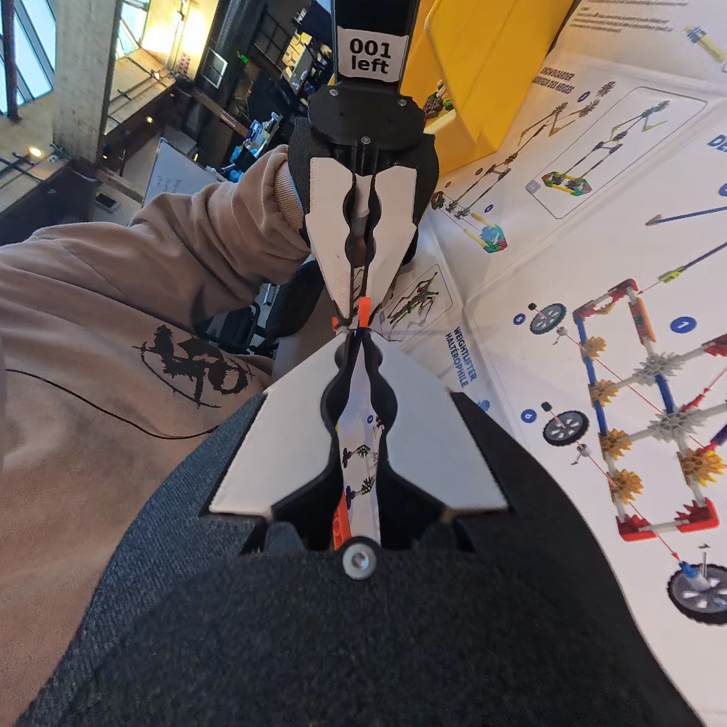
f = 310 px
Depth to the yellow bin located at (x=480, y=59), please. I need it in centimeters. 21.1 cm from the camera.
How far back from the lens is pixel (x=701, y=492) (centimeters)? About 9.5 cm from the camera.
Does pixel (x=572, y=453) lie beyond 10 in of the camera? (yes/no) No
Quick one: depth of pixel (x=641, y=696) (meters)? Roughly 0.039 m from the viewpoint.
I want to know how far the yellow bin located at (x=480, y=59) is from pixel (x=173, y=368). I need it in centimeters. About 40.1 cm.
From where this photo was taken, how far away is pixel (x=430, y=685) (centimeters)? The depth is 3.9 cm.
